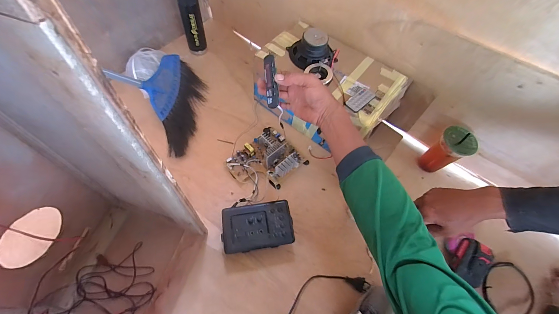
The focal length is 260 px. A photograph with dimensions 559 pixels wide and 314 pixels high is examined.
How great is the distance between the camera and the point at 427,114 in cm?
74.2

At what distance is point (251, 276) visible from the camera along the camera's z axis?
62.6cm

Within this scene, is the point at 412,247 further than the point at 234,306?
No

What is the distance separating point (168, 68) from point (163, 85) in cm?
7.2

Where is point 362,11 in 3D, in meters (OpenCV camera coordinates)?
(0.210, -0.370, 0.654)

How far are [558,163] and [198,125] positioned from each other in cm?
96.1

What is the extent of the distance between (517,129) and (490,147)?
75mm

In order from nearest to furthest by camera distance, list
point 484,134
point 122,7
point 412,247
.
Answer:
point 412,247, point 484,134, point 122,7

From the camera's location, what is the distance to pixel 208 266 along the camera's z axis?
2.041ft

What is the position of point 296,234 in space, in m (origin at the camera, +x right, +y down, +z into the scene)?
(0.046, 0.204, 0.680)

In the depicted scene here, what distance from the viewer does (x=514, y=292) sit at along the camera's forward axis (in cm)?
65.8

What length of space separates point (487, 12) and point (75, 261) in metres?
1.03

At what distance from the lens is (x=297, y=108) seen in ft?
1.80

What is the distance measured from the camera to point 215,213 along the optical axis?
694mm

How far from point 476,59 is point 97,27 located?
3.250 ft

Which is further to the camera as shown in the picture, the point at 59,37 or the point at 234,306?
the point at 234,306

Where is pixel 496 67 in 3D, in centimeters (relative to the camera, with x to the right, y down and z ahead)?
(47.3, -19.4, 56.1)

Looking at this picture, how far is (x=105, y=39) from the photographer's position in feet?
2.58

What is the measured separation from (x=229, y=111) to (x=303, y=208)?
392mm

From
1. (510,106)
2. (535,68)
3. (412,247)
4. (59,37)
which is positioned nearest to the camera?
(59,37)

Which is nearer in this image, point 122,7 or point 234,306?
point 234,306

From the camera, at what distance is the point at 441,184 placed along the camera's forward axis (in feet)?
2.58

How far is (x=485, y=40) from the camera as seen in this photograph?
0.55 metres
